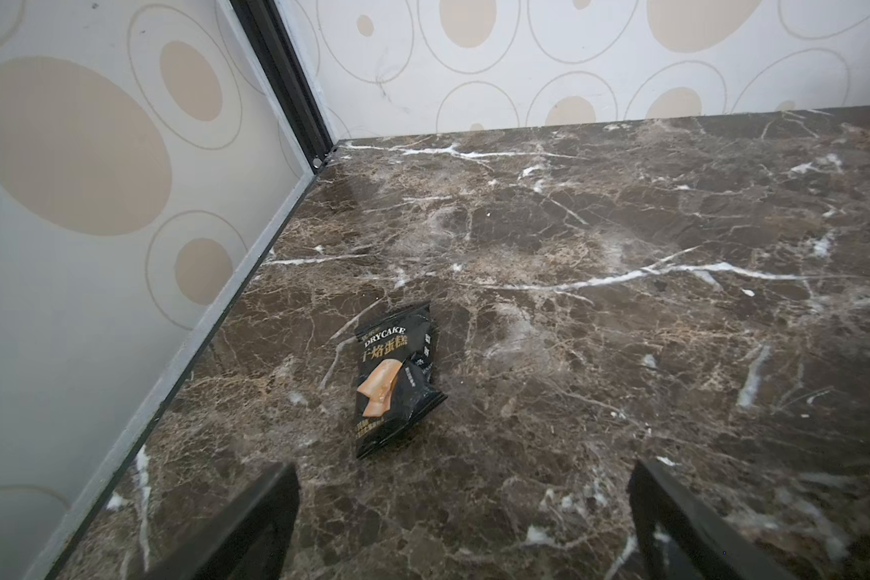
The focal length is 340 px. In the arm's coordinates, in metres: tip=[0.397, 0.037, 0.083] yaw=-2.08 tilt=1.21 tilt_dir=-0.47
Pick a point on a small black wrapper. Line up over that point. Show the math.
Small black wrapper: at (395, 397)
Where the gripper would land: (484, 530)
Offset right in the image ≈ -0.041 m
Offset up in the image ≈ 0.051 m
Image right, in the arm's axes = (cos(yaw), sin(yaw)) = (cos(-2.08), sin(-2.08)) = (-0.487, -0.873)
Image up, in the arm's axes = (-sin(yaw), cos(yaw)) = (0.873, -0.487)
Move = offset right * image right + offset up * image up = -0.041 * (-0.487, -0.873) + 0.051 * (0.873, -0.487) = (0.064, 0.011) m
Goal = tip + move = (0.397, 0.037) + (0.064, 0.011) = (0.461, 0.048) m
Length of the move = sqrt(0.064^2 + 0.011^2) = 0.065 m
Already lined up (within 0.02 m)? 0.065 >= 0.02, so no
